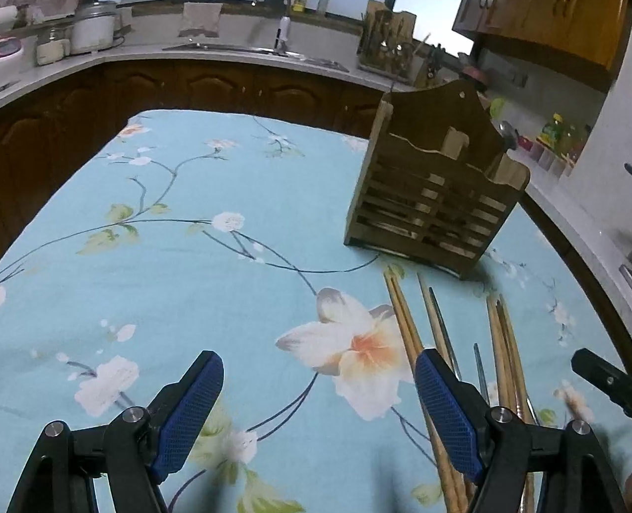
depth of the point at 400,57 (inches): 52
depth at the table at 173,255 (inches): 9
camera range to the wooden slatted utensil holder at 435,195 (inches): 10
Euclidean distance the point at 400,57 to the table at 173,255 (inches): 63
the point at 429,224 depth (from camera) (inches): 11
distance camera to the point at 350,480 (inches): 5
